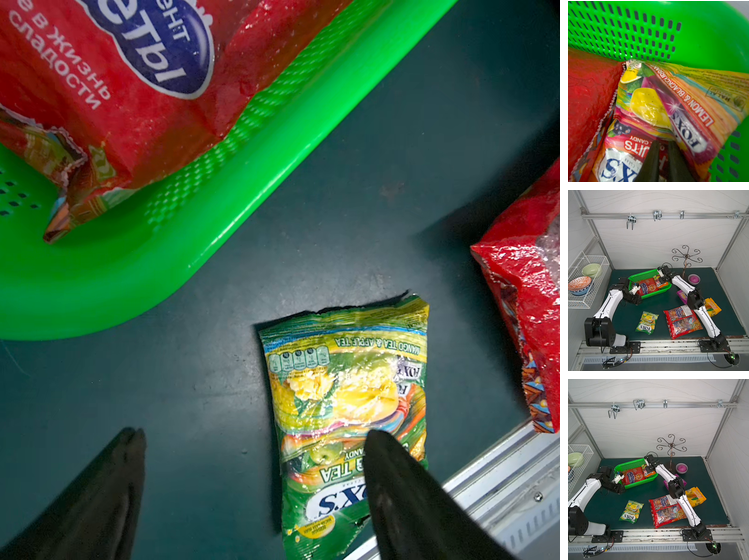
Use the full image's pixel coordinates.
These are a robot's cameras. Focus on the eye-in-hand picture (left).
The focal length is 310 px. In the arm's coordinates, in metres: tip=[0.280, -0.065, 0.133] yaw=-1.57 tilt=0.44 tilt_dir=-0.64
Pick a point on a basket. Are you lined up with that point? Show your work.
Basket: pixel (102, 290)
Where the gripper would land: (206, 330)
Offset right in the picture ≈ -0.045 m
Offset up in the picture ≈ 0.043 m
Picture right, in the arm's axes = (cos(yaw), sin(yaw)) = (cos(-1.57), sin(-1.57)) = (0.001, -1.000)
Picture up, in the arm's axes = (-sin(yaw), cos(yaw)) = (1.000, 0.001)
Move = offset right · picture right + offset up · picture up = -0.045 · (0.001, -1.000) + 0.043 · (1.000, 0.001) = (0.043, 0.045) m
New position = tip + move = (0.280, -0.065) + (0.043, 0.045) = (0.323, -0.020) m
Distance to move = √(0.043² + 0.045²) = 0.062 m
Lined up (within 0.02 m)? 0.062 ≥ 0.02, so no
